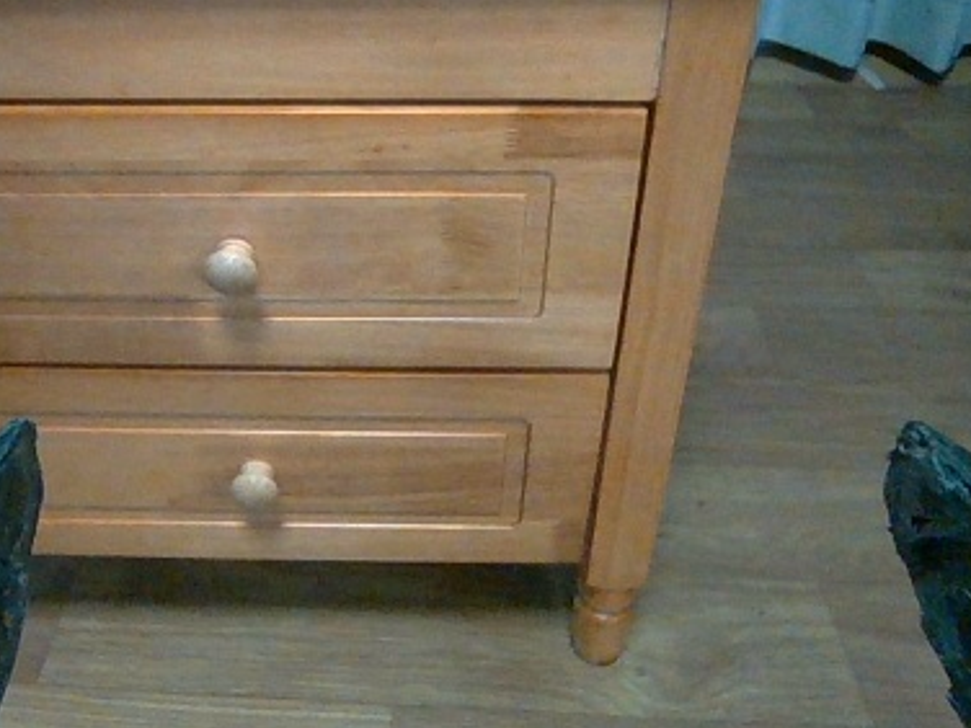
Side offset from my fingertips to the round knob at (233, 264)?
67 mm left
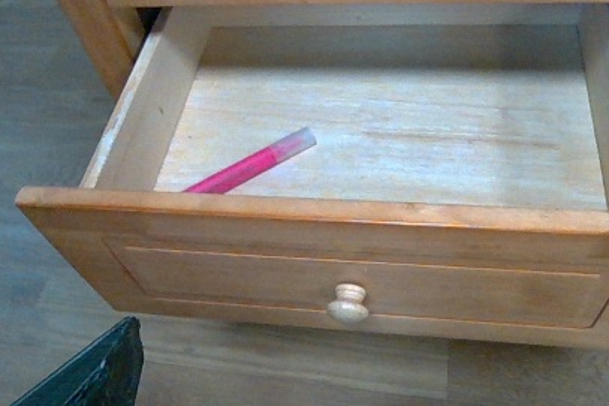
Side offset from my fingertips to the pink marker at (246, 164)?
69 mm left
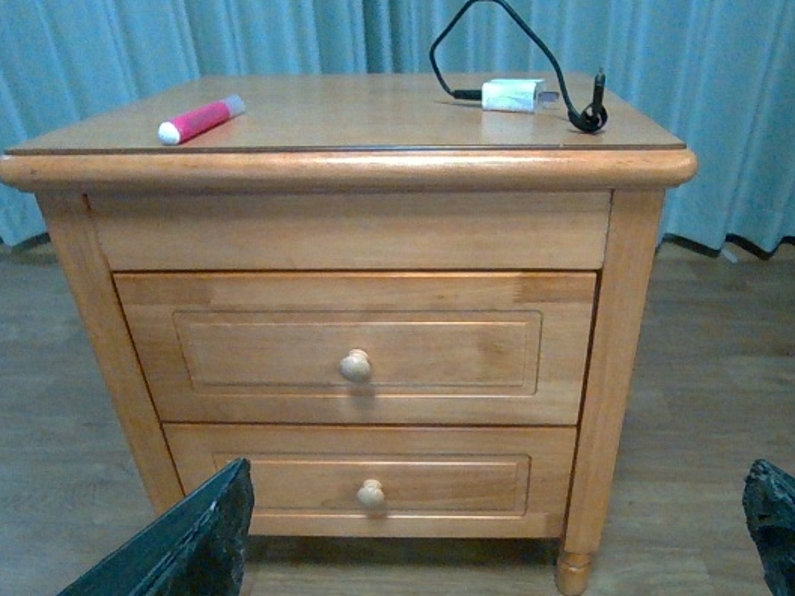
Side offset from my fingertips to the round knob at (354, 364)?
74 mm left
